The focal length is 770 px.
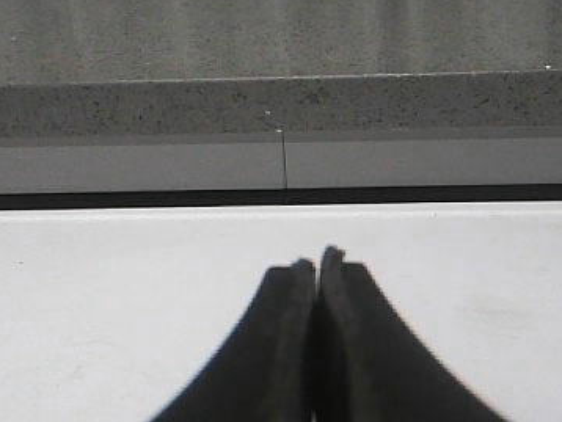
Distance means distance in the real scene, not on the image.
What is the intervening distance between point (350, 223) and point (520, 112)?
0.134 m

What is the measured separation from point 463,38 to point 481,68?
6.7 centimetres

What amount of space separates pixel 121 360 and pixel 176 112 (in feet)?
0.583

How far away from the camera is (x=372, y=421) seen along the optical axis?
7.7 centimetres

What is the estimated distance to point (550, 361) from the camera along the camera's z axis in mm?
390

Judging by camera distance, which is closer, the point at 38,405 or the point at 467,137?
the point at 38,405

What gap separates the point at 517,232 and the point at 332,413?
16.60 inches

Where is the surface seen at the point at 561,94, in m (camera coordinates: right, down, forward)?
(0.180, -0.074, 0.485)

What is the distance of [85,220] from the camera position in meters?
0.548

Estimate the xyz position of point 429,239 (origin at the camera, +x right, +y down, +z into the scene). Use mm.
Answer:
(96, 18, 497)

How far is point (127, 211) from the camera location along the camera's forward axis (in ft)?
1.828

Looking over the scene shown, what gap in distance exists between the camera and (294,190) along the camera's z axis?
55.6 cm

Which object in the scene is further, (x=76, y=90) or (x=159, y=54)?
(x=159, y=54)

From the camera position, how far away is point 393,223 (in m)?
0.516

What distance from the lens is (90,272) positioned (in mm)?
490

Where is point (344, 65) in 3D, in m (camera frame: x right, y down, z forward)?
(0.043, -0.099, 0.517)

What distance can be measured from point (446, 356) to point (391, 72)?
190mm

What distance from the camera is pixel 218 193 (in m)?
0.562

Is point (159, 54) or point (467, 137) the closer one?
point (467, 137)

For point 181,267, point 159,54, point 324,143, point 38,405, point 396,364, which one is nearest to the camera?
point 396,364

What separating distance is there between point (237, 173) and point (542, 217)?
0.693 feet

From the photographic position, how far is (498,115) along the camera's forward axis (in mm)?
497

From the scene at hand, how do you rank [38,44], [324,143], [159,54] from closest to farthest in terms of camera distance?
1. [324,143]
2. [159,54]
3. [38,44]
